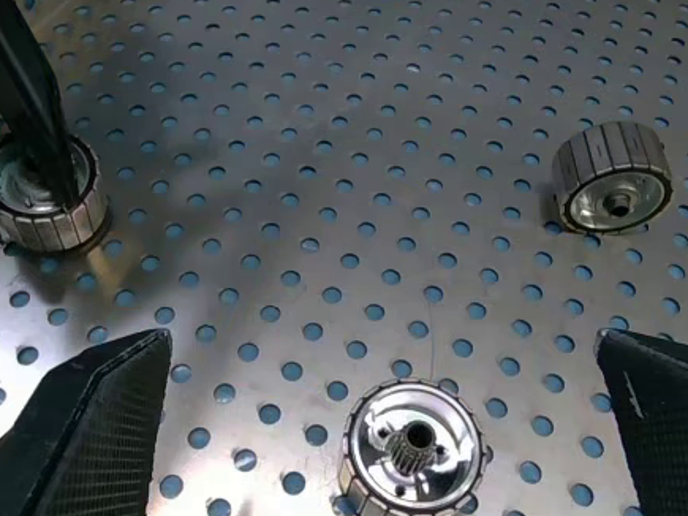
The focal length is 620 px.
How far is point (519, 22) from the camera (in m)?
0.30
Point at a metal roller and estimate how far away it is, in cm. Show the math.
Pixel: (611, 170)
Opposite edges: (612, 122), (612, 231)
Apparent span = 231 - 122 = 109 px
Physical span ≈ 3.9 cm
Depth = focal length * physical span / apparent span = 620 * 3.9 / 109 = 22.2 cm
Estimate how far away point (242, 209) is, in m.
0.23
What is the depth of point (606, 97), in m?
0.27
